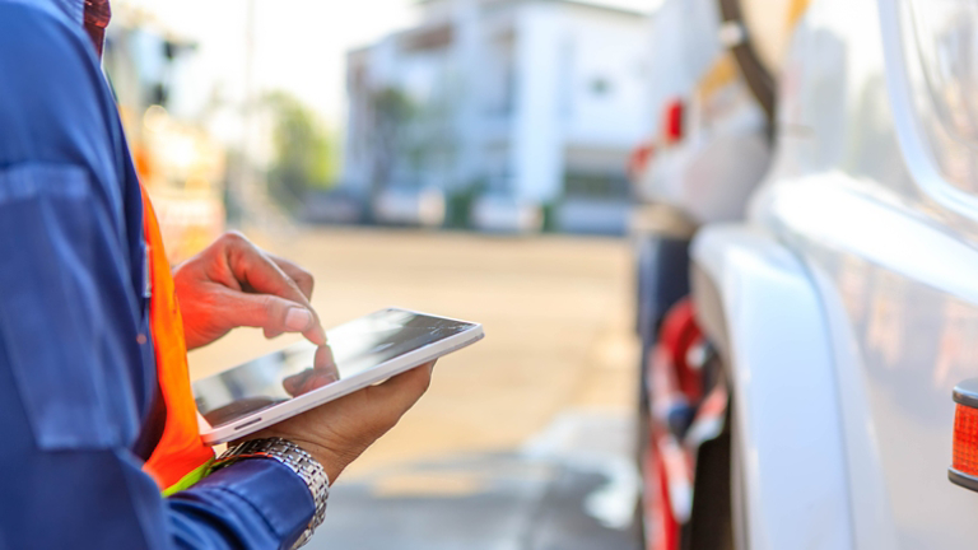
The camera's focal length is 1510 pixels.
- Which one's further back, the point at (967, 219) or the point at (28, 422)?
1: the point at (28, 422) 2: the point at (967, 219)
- 2
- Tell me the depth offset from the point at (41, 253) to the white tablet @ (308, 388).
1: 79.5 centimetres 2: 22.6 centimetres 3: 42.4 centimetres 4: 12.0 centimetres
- 2
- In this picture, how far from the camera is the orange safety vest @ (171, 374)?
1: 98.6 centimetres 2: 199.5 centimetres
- 1
